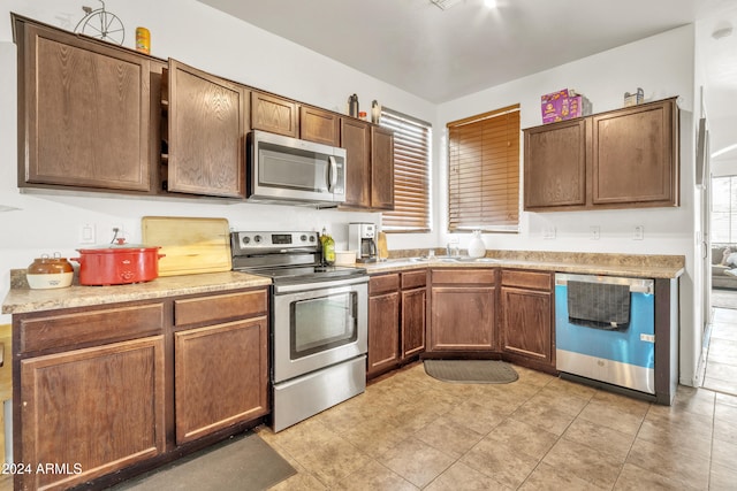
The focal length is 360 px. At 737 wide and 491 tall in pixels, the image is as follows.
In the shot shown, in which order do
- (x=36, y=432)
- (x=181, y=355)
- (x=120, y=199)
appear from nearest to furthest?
1. (x=36, y=432)
2. (x=181, y=355)
3. (x=120, y=199)

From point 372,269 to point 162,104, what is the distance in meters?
1.75

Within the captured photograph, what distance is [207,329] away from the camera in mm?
1929

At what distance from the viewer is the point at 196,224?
2.43 meters

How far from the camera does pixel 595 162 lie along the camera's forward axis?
9.71 feet

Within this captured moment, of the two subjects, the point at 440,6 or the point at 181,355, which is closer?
the point at 181,355

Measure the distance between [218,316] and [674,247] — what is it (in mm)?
3362

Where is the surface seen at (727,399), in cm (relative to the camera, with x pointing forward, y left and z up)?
(255, -252, -109)

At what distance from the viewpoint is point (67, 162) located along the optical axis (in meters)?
1.78

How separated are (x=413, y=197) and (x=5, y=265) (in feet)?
11.1

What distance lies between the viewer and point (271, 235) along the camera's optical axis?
277 centimetres

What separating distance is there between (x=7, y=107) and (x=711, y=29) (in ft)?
15.5

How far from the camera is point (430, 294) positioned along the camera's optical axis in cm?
329

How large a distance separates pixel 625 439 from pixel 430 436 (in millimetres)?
1107

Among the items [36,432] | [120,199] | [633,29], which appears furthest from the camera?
[633,29]

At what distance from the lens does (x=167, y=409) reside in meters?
1.81

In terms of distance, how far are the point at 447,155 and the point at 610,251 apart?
204 cm

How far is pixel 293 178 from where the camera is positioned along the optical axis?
8.41 feet

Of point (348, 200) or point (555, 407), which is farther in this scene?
point (348, 200)

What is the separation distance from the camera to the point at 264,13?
104 inches

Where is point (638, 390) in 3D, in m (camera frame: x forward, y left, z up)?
(2.54, -1.90, -1.02)

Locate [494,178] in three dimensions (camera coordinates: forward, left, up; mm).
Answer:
(3963, -1380, 731)
